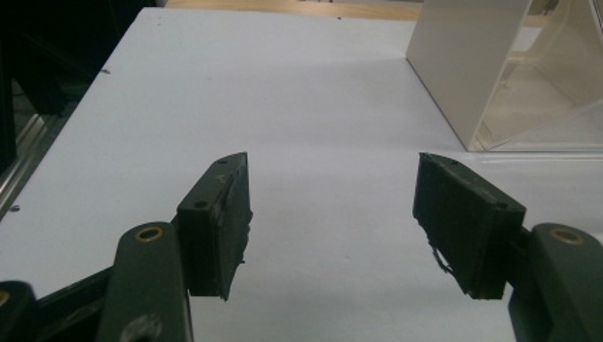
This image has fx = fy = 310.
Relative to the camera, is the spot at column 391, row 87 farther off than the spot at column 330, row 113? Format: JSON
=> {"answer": true}
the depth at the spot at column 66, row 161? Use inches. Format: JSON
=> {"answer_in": 6.6}
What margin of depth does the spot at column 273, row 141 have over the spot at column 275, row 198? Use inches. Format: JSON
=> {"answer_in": 1.3}
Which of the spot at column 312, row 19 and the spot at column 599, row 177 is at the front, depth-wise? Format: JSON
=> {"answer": "spot at column 599, row 177"}
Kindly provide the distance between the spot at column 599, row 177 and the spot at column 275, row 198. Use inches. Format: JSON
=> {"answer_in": 8.6}
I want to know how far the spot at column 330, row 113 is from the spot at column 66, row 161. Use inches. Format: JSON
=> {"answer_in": 6.5}
